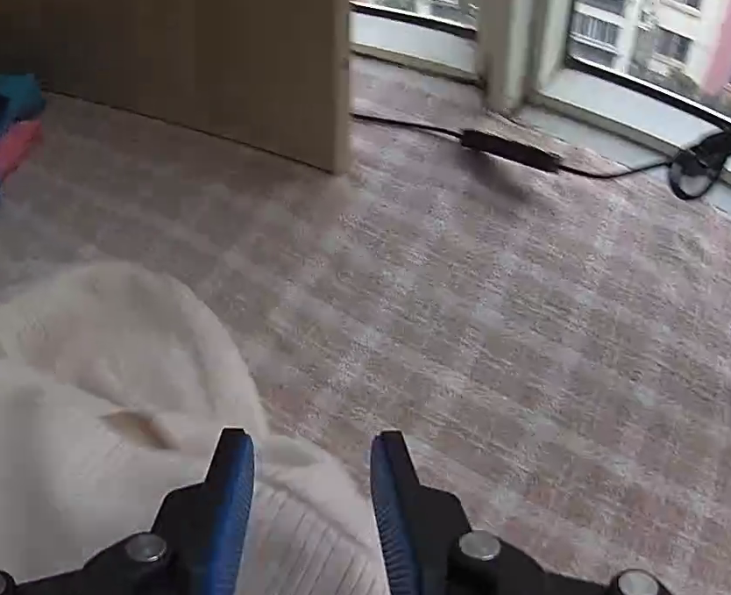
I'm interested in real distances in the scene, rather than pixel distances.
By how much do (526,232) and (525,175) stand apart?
4.7 centimetres

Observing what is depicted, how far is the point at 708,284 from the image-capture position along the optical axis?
0.905 feet

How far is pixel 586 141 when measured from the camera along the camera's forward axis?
0.34 meters

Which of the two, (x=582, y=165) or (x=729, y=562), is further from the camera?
(x=582, y=165)

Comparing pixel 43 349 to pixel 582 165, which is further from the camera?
pixel 582 165

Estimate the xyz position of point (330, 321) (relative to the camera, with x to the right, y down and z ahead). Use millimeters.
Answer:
(-18, 12, 280)

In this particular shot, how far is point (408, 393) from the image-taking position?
0.838 feet

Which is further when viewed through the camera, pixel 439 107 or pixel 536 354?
pixel 439 107

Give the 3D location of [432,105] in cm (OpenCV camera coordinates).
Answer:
(5.0, -13.6, 36.9)

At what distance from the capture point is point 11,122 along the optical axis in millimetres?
392

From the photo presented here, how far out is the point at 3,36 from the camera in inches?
15.96

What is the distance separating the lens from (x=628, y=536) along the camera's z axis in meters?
0.21

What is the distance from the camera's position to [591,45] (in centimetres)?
33.9

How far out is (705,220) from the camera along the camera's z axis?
0.30 metres

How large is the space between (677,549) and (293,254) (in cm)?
25.7

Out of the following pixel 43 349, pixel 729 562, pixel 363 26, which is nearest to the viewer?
pixel 729 562

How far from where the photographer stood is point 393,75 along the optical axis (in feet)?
1.28

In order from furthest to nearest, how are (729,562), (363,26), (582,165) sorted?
(363,26), (582,165), (729,562)

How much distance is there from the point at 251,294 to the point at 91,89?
266 mm

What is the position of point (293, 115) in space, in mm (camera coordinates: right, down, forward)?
(-43, -111, 315)

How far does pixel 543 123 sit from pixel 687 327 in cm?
17.0

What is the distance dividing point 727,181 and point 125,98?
1.498 feet

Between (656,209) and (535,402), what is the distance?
0.526 feet
